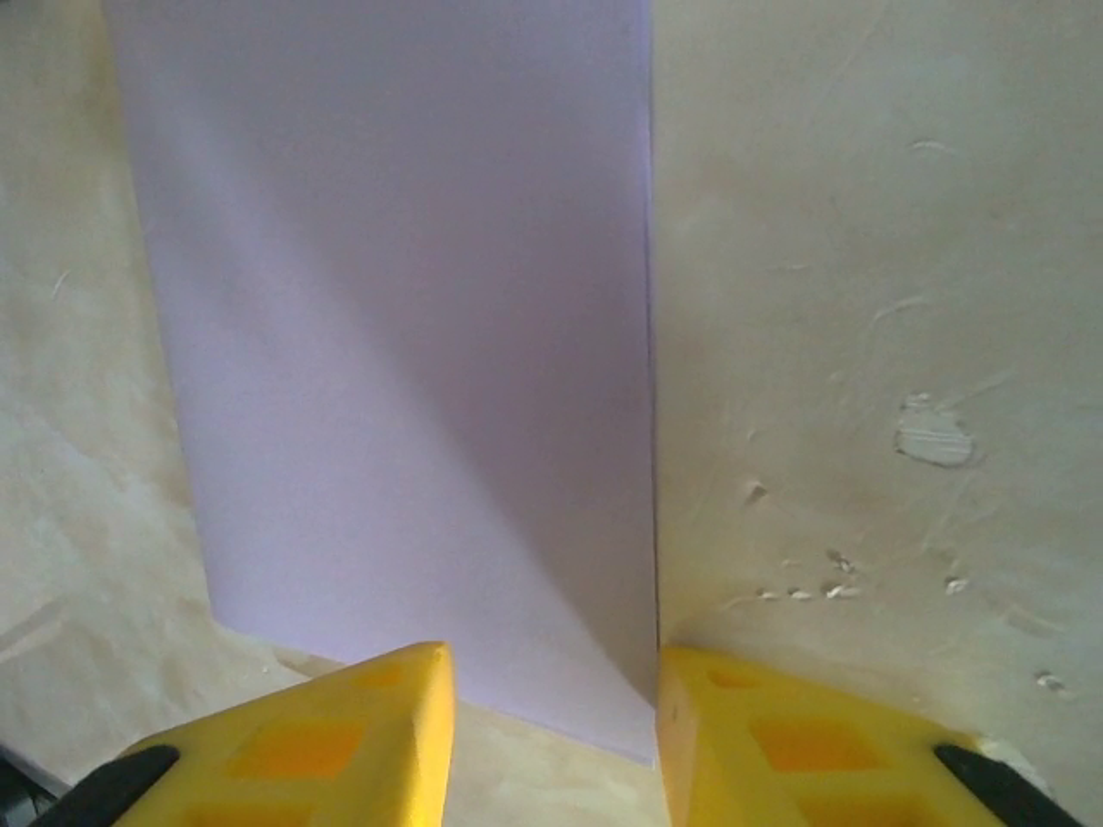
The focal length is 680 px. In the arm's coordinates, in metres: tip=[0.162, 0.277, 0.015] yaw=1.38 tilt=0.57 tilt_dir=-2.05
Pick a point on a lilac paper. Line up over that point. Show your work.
Lilac paper: at (392, 190)
Going straight down, the gripper lands at: (580, 650)
Error right in the image ≈ -0.030 m
Error up in the image ≈ 0.065 m
Image right, in the arm's axes = (cos(yaw), sin(yaw)) = (cos(1.38), sin(1.38)) = (0.190, 0.982)
Image up, in the arm's axes = (-sin(yaw), cos(yaw)) = (-0.982, 0.190)
Move = error right * image right + error up * image up = -0.030 * (0.190, 0.982) + 0.065 * (-0.982, 0.190) = (-0.070, -0.017) m
New position = tip + move = (0.162, 0.277) + (-0.070, -0.017) = (0.092, 0.260) m
Distance to move = sqrt((-0.070)^2 + (-0.017)^2) = 0.072 m
Lined up before moving (within 0.02 m)? 0.072 >= 0.02, so no
